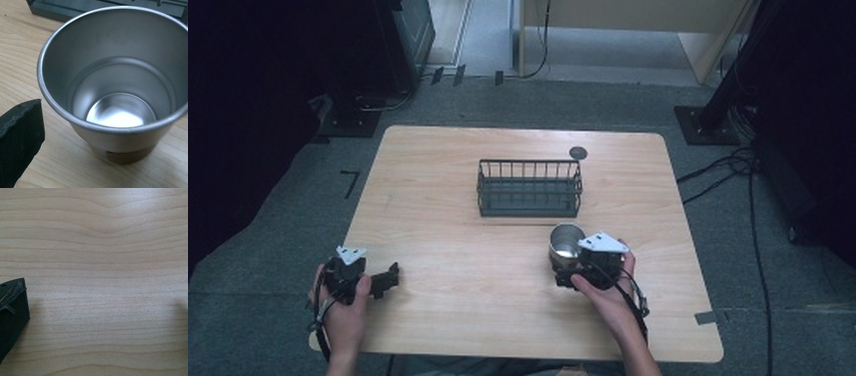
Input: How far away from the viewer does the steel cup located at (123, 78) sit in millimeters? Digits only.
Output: 140
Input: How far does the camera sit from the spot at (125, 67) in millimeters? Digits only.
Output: 132
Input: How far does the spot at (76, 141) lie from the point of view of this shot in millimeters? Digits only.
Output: 146
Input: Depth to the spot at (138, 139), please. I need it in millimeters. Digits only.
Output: 69
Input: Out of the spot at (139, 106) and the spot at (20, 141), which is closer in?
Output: spot at (20, 141)
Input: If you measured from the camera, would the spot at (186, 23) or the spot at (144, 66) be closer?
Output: spot at (144, 66)
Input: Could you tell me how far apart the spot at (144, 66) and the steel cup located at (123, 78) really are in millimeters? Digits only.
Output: 22
